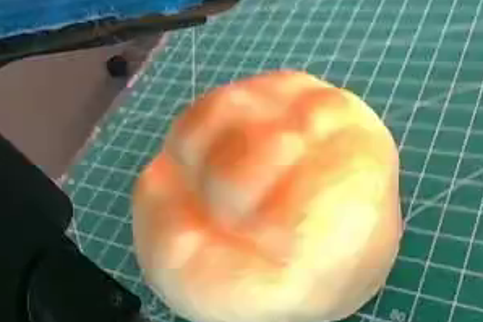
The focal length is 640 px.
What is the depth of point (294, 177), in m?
0.160
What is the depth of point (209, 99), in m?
0.186
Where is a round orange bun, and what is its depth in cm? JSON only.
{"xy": [266, 201], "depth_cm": 15.9}
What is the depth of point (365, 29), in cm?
25.5
